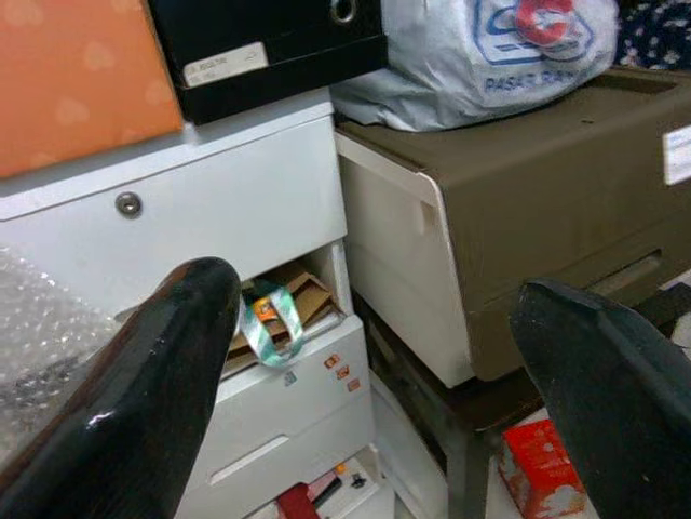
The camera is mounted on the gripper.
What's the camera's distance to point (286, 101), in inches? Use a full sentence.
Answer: The z-distance from the camera to point (286, 101) is 16.5 in.
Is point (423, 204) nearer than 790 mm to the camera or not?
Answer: Yes
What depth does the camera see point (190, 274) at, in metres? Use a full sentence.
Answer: In this image, the depth of point (190, 274) is roughly 0.087 m.
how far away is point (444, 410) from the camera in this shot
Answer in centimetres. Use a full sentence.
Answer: The distance between the lens and point (444, 410) is 51.0 cm.
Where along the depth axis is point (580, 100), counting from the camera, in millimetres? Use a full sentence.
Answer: Looking through the camera, point (580, 100) is about 488 mm away.
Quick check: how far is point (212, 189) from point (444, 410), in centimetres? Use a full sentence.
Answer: Measured in 3D, the distance from point (212, 189) to point (444, 410) is 35.4 cm.
